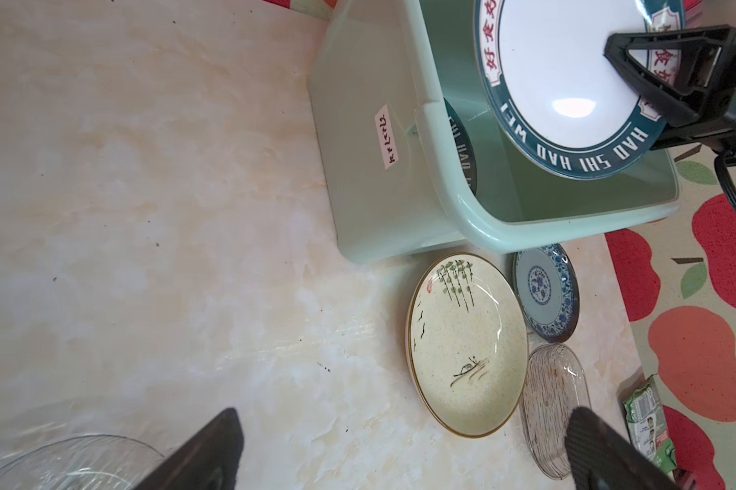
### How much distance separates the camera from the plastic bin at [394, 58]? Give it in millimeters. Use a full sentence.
Along the camera's viewing axis, the plastic bin at [394, 58] is 208 mm out.

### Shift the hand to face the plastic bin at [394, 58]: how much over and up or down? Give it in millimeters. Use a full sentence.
To point right at the plastic bin at [394, 58], I need to shift 4 mm to the left and 85 mm up.

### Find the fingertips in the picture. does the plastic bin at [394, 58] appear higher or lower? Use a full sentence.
The plastic bin at [394, 58] is higher in the picture.

